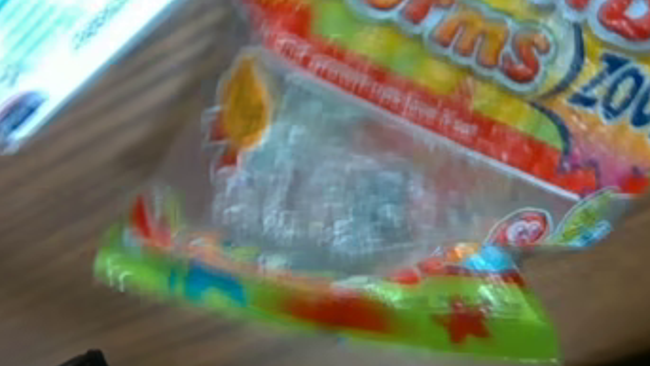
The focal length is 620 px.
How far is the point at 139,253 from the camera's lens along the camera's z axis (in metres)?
0.180

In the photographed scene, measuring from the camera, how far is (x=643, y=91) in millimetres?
134

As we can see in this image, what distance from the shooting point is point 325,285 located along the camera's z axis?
18.0 cm

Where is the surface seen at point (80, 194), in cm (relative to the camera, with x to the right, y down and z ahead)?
(-7.4, 0.3, 20.2)

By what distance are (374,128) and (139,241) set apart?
7.8cm

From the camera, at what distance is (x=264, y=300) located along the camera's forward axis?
7.36 inches

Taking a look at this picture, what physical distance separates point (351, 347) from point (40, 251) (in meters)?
0.119

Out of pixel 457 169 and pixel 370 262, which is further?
pixel 370 262

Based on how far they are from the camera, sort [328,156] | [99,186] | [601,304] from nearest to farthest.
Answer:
1. [328,156]
2. [99,186]
3. [601,304]

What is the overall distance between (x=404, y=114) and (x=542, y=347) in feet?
0.305

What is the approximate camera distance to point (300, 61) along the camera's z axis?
129 mm

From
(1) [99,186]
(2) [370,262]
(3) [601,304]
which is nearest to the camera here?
(2) [370,262]

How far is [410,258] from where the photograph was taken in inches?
6.70

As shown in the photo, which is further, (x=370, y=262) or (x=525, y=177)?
(x=370, y=262)

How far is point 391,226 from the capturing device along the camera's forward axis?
0.160m

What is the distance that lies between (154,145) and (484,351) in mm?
116

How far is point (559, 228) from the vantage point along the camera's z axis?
14.8 centimetres

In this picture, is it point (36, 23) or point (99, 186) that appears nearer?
point (36, 23)

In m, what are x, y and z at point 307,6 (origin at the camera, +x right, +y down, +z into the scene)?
(-0.003, -0.036, 0.124)

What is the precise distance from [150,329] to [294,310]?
0.084 metres

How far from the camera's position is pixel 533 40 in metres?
0.130

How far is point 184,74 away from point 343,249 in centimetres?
6.3

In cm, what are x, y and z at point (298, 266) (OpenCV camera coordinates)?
(-0.6, 2.3, 17.1)
